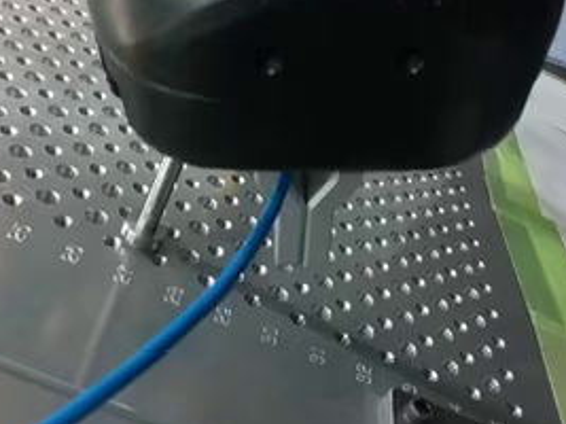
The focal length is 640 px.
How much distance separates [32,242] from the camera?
0.228 m

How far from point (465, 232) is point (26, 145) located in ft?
0.801

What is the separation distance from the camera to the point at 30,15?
0.354m

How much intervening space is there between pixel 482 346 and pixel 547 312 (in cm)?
6.9

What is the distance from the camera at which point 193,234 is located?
0.270m

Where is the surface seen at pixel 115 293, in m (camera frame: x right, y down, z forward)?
(-0.060, 0.029, 0.227)

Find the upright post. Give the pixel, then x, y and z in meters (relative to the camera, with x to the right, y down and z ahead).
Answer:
(153, 206), at (-0.049, -0.002, 0.243)

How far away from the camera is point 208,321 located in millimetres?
236

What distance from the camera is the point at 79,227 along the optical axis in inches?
9.60

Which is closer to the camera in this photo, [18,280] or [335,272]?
[18,280]

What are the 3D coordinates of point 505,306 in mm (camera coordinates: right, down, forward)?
(113, 48, 334)

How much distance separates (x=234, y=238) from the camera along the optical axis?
11.06 inches

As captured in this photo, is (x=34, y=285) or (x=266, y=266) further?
(x=266, y=266)

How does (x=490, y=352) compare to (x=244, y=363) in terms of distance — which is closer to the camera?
(x=244, y=363)

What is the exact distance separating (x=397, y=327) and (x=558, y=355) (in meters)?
0.094

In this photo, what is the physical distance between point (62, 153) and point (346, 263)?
137mm

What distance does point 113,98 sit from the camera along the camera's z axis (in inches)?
12.84

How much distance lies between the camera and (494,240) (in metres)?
0.388
